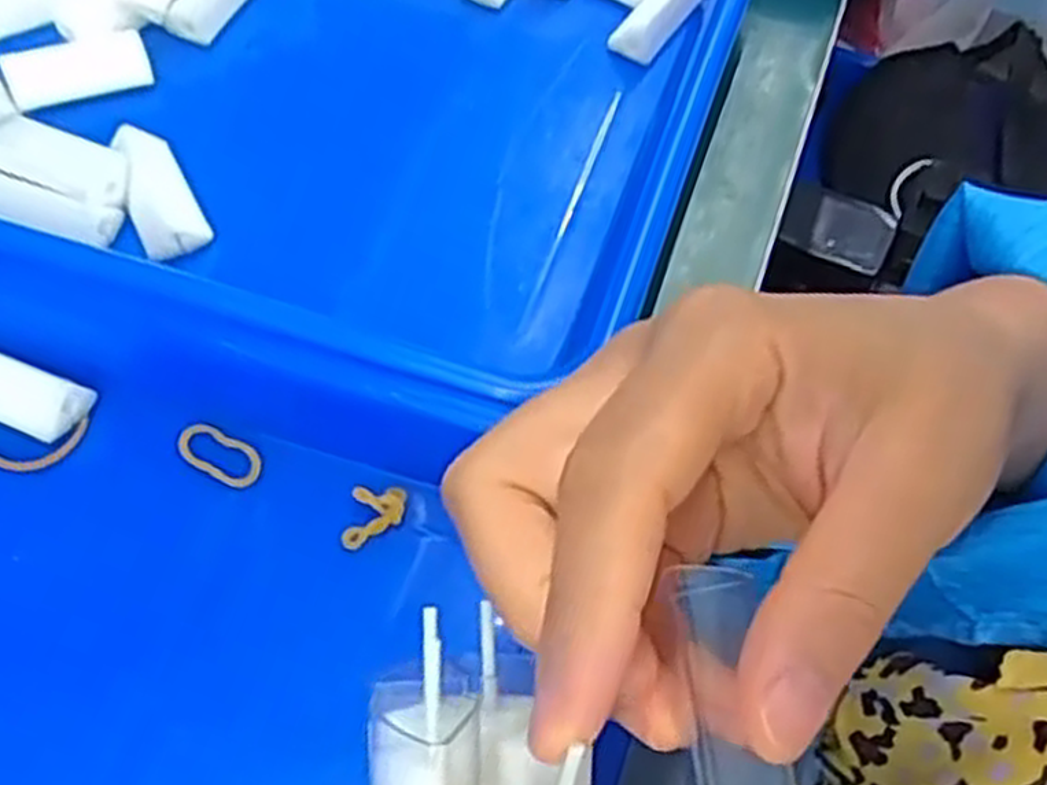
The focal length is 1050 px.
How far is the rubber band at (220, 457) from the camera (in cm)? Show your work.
Edge pixels: (178, 435), (261, 476)
Real size ≈ 2.7 cm
Size in the image = sqrt((261 - 178)^2 + (476 - 435)^2) = 93 px
Depth = focal length * real size / size in the image = 1050 * 2.7 / 93 = 30.5 cm
